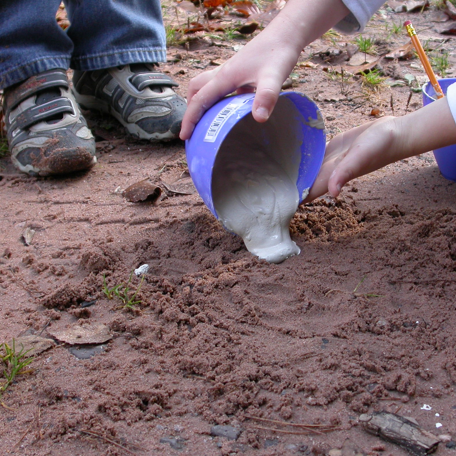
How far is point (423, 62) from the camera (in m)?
2.11
